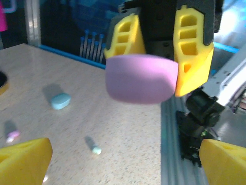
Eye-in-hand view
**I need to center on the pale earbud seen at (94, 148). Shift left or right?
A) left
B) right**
A

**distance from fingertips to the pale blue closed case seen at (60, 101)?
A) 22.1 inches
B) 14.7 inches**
B

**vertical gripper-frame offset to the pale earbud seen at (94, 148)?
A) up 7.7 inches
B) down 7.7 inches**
B

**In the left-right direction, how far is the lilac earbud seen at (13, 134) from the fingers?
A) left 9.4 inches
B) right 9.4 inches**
A

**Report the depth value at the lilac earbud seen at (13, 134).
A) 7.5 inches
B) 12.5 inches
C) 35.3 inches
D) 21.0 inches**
B

